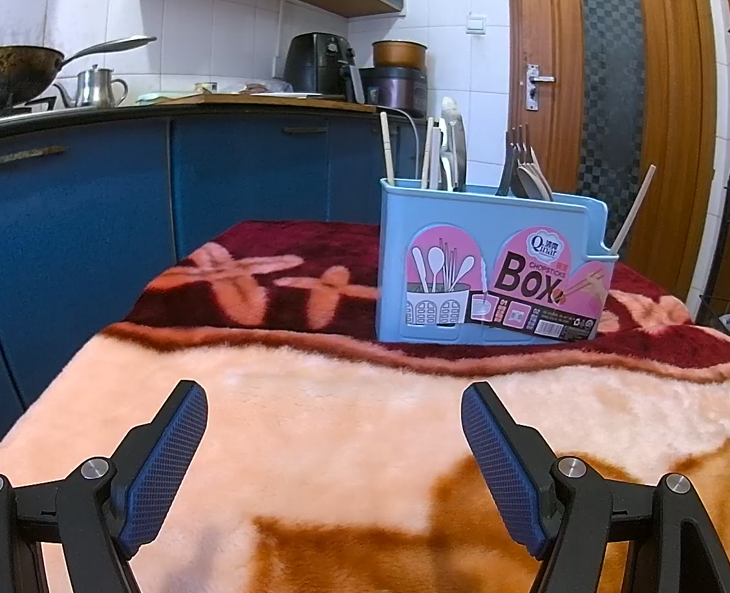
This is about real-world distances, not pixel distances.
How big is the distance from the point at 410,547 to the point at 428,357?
0.140 meters

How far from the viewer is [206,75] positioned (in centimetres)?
111.1

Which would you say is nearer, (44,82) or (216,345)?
(216,345)

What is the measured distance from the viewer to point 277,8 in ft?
4.063

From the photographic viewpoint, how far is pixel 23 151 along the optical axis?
15.40 inches

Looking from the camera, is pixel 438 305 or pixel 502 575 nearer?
pixel 502 575

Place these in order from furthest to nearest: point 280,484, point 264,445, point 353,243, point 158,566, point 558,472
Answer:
1. point 353,243
2. point 264,445
3. point 280,484
4. point 158,566
5. point 558,472

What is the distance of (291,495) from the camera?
0.152m

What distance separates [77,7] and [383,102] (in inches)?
44.59

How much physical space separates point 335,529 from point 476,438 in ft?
0.245

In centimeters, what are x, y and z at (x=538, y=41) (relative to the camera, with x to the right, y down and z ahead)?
(66.2, -93.0, 115.6)

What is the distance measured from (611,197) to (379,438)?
1.484m

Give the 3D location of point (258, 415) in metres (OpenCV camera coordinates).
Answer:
(-0.054, 0.062, 0.196)

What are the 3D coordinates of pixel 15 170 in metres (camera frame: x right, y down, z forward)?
(-0.508, -0.179, 0.393)

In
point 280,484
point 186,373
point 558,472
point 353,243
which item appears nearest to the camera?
point 558,472

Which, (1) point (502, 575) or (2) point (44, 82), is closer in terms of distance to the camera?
(1) point (502, 575)

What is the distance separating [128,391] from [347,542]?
0.150 metres

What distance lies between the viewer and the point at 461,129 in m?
0.289

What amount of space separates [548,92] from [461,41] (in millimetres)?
447

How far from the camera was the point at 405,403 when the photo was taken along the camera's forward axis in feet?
0.696

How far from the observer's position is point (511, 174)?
284 mm

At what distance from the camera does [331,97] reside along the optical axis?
3.675ft

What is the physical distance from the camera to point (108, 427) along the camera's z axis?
0.169m
